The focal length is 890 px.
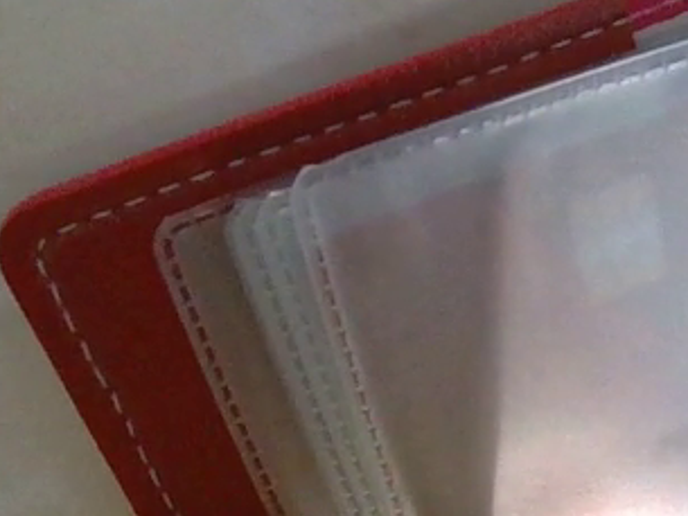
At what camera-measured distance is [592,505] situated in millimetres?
90

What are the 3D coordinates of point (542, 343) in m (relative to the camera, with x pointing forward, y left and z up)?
(0.082, -0.019, -0.008)

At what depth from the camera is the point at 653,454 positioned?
0.292 ft

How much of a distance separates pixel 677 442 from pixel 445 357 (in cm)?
2.8

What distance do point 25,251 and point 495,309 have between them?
0.136 feet

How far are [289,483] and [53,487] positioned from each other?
24mm

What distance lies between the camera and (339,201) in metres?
0.075

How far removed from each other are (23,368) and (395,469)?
3.6 centimetres

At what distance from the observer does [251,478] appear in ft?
0.282

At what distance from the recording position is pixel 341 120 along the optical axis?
7.7 centimetres

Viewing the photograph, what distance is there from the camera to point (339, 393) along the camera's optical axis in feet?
0.267

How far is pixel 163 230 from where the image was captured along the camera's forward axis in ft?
0.252

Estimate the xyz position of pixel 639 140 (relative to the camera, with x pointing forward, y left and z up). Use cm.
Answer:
(7.7, -2.6, 1.0)

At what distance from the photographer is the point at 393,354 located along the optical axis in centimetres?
8.0

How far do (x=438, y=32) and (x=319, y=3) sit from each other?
1.1cm

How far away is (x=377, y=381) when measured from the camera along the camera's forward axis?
8.1 cm

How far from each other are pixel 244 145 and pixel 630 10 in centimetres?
3.6

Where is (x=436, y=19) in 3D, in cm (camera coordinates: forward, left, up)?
(8.0, -0.8, 2.1)
